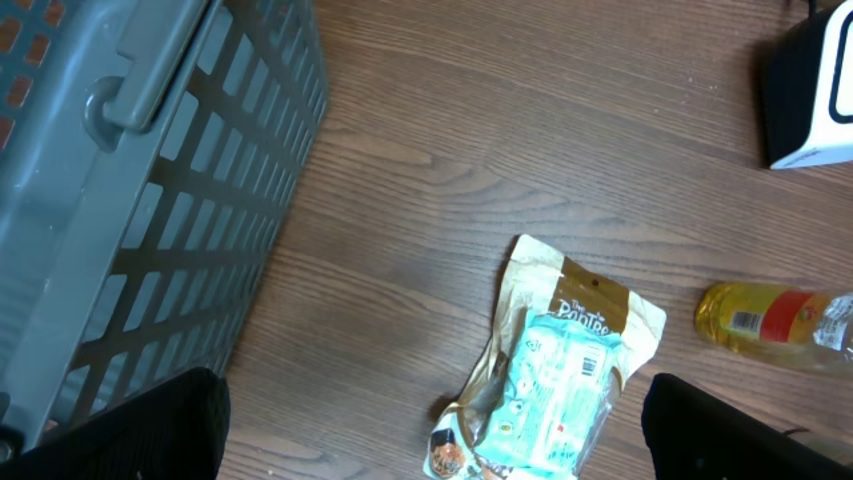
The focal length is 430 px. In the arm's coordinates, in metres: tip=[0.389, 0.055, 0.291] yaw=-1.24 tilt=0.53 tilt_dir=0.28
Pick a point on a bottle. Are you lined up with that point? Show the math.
Bottle: pixel (780, 324)
Where the gripper would land: (416, 303)
Gap right in the image ≈ 0.261 m
Gap up in the image ≈ -0.008 m
Image right, in the arm's axes = (cos(yaw), sin(yaw)) = (cos(-1.24), sin(-1.24)) = (0.325, -0.946)
Image up, in the arm's axes = (-sin(yaw), cos(yaw)) = (0.946, 0.325)
Move = gap right × image right + gap up × image up = 0.261 × (0.325, -0.946) + (-0.008) × (0.946, 0.325) = (0.077, -0.250) m
Target = tip + move = (0.389, 0.055) + (0.077, -0.250) = (0.466, -0.195) m
Distance to move = √(0.077² + (-0.250)²) = 0.262 m
Lined up (within 0.02 m)? 0.262 ≥ 0.02, so no
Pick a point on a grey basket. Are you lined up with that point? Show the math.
Grey basket: pixel (157, 134)
Where the gripper would land: (416, 303)
Gap right in the image ≈ -0.088 m
Gap up in the image ≈ 0.073 m
Image right, in the arm's axes = (cos(yaw), sin(yaw)) = (cos(-1.24), sin(-1.24)) = (0.325, -0.946)
Image up, in the arm's axes = (-sin(yaw), cos(yaw)) = (0.946, 0.325)
Move = gap right × image right + gap up × image up = -0.088 × (0.325, -0.946) + 0.073 × (0.946, 0.325) = (0.040, 0.107) m
Target = tip + move = (0.389, 0.055) + (0.040, 0.107) = (0.429, 0.162) m
Distance to move = √(0.040² + 0.107²) = 0.114 m
Lined up (within 0.02 m)? 0.114 ≥ 0.02, so no
